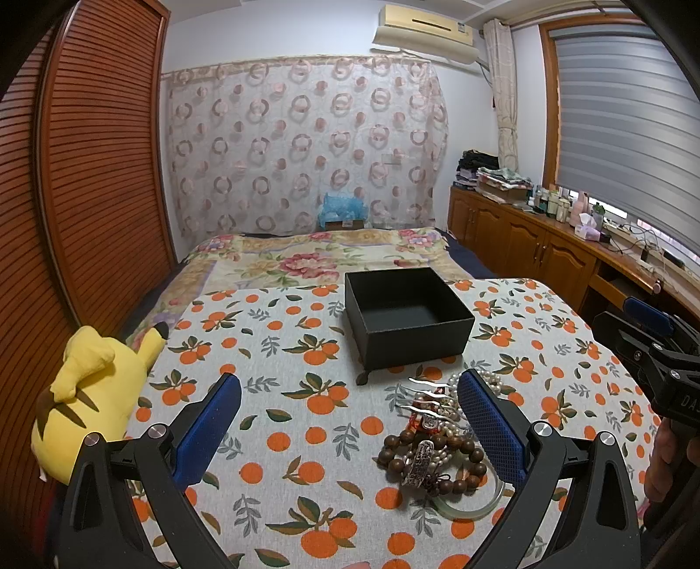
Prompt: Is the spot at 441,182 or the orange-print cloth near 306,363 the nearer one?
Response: The orange-print cloth near 306,363.

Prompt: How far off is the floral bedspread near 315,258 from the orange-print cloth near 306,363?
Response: Roughly 1.01 meters.

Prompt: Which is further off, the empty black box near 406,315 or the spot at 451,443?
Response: The empty black box near 406,315.

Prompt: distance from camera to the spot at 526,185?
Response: Roughly 1.50 meters.

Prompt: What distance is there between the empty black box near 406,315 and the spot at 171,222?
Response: Roughly 2.19 meters.

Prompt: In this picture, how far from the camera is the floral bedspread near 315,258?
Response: Roughly 1.27 meters.

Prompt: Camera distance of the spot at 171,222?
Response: Roughly 1.80 meters.

